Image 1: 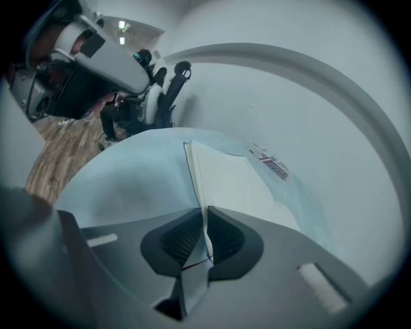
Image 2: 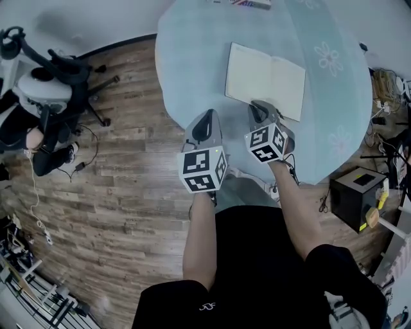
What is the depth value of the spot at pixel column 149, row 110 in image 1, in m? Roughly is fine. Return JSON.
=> {"answer_m": 0.81}
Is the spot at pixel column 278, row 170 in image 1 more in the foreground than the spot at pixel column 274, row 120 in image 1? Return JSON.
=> {"answer": true}
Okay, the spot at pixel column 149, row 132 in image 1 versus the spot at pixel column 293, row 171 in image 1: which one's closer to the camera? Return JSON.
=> {"answer": "spot at pixel column 149, row 132 in image 1"}
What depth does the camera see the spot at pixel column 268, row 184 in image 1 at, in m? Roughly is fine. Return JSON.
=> {"answer_m": 0.29}
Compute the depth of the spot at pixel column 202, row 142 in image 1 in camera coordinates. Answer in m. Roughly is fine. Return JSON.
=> {"answer_m": 0.35}
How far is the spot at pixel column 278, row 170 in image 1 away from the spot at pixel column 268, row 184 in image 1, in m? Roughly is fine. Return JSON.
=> {"answer_m": 0.16}
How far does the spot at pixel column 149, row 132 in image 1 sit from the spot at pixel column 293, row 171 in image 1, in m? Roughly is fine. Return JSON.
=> {"answer_m": 0.87}
